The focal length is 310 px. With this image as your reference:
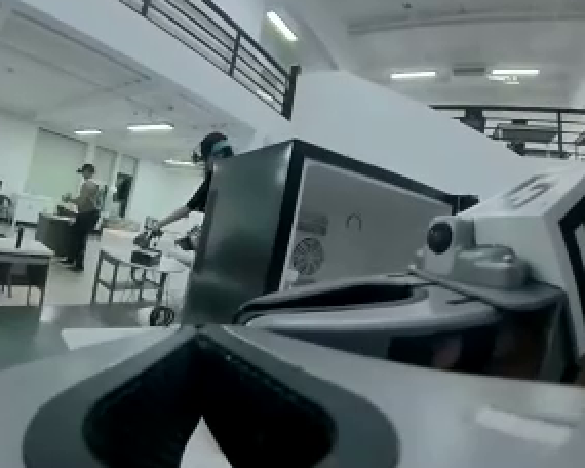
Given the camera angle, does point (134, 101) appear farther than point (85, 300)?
Yes

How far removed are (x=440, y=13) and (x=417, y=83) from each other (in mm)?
2542

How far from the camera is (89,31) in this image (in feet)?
5.86

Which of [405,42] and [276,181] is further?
[405,42]

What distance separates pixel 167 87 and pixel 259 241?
10.264 ft

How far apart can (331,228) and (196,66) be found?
3079mm

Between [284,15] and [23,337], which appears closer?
[23,337]

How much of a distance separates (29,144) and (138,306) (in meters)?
4.91

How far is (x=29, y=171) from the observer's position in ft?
15.23

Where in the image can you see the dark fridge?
(300, 210)

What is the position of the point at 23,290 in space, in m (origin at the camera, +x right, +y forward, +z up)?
(-2.461, 2.223, -0.665)

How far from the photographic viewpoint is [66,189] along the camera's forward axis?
538.4 cm

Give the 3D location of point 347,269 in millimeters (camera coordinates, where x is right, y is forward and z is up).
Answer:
(135, 786, -88)

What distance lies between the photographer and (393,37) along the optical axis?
20.634 feet

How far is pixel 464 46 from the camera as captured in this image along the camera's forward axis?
6143mm

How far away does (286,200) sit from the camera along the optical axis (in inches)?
16.99

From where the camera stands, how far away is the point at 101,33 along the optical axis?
1.89 m

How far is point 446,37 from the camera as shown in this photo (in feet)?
19.67
